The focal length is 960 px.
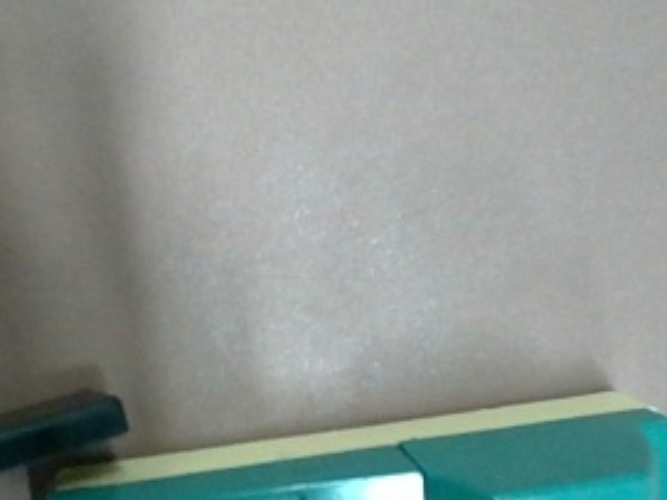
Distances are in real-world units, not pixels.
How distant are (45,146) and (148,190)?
0.071ft

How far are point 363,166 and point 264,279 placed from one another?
0.030 meters

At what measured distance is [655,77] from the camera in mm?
209

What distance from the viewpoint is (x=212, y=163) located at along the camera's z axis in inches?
7.46

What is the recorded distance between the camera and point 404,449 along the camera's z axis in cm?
17.8

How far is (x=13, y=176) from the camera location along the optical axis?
18.1cm

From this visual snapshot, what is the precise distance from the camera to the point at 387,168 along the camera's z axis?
197mm

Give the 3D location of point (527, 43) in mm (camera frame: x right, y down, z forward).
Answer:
(37, -40, 203)

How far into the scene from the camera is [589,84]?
0.206 metres

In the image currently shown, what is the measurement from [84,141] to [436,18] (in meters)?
0.073

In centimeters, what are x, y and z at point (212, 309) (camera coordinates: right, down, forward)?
(-2.4, 1.2, 19.1)

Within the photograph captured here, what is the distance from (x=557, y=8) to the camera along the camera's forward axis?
0.204 m

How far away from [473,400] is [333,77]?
0.072 m

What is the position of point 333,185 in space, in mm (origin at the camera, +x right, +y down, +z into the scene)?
(-1, -12, 195)

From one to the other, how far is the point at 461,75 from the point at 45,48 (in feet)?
0.268

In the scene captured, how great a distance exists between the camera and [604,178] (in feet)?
0.681

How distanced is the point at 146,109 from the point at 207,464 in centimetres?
7.0

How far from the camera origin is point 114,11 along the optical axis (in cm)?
18.4
